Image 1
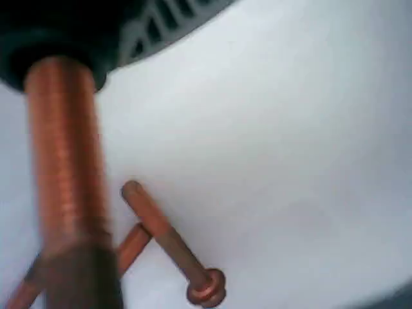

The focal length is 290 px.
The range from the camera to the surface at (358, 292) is 7.7 inches.
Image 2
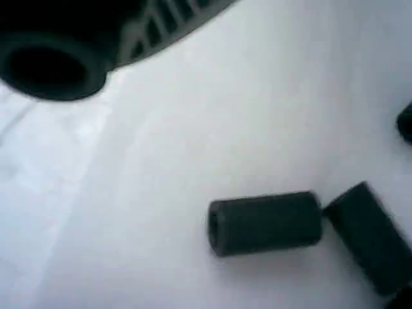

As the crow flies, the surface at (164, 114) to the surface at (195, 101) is 1.0 inches.
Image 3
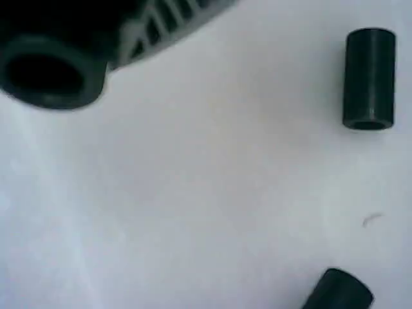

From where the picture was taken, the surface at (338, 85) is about 7.3 inches away.
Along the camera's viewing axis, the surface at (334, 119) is 7.4 inches out.
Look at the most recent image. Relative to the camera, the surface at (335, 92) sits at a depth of 7.4 inches.
